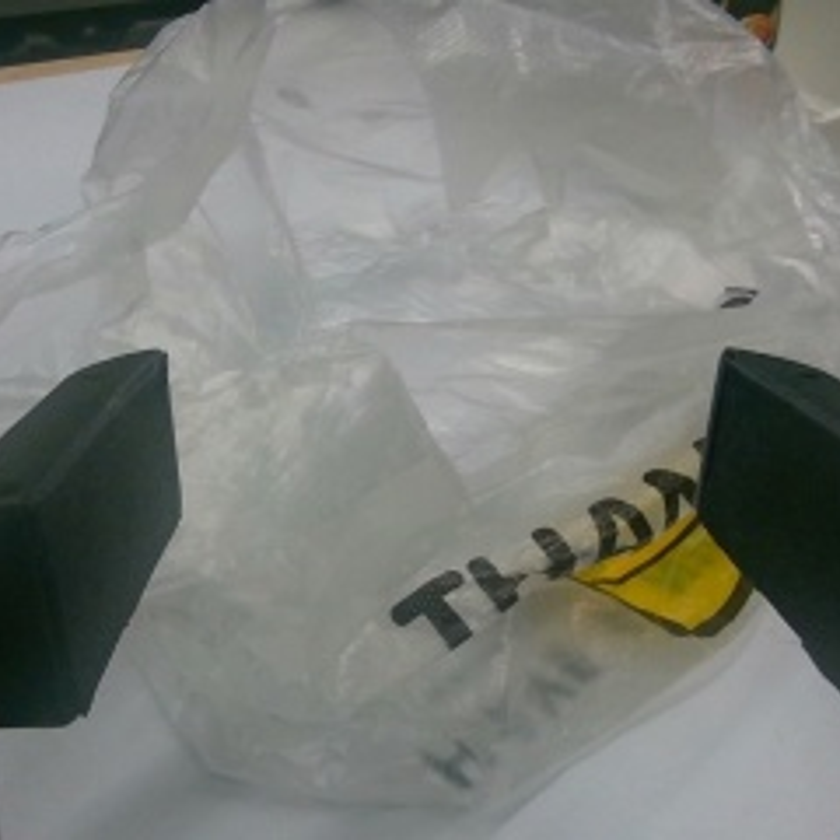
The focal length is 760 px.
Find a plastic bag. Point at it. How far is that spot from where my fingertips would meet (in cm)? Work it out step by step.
Where the fingertips would meet: pixel (425, 387), depth ≈ 10.8 cm
Plastic bag: pixel (435, 225), depth ≈ 33.7 cm
Forward = object depth - fingertip depth = 33.7 - 10.8 = 22.9 cm
Right of the fingertips ≈ 1.5 cm
Down from the fingertips ≈ -8.2 cm
Distance = sqrt(forward^2 + right^2 + down^2) = sqrt(22.9^2 + 1.5^2 + (-8.2)^2) = 24.4 cm
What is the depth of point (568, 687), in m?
0.211
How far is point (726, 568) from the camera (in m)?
0.239
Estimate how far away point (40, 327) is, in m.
0.164
